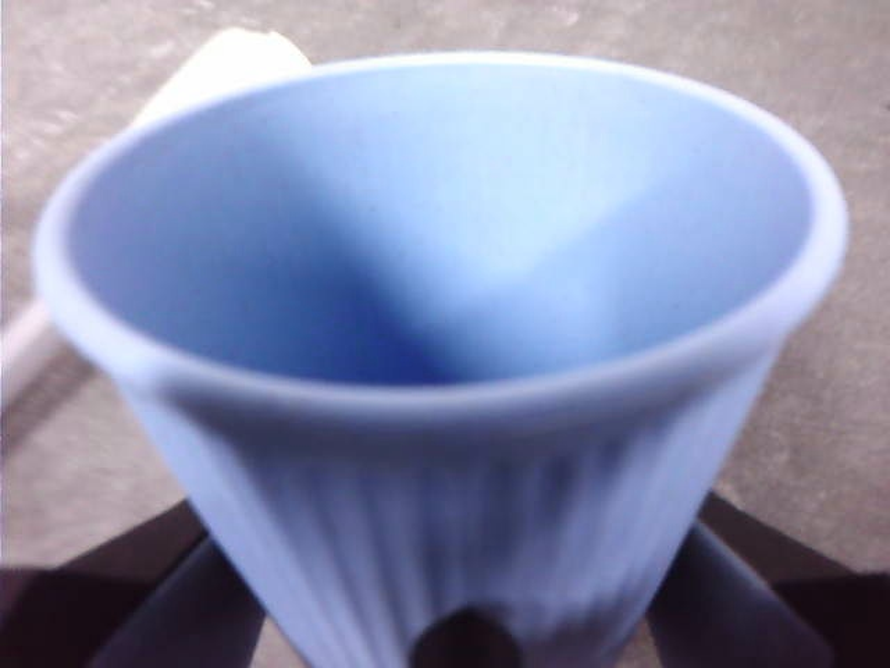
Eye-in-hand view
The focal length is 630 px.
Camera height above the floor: 18.1 cm
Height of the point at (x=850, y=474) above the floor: 0.0 cm
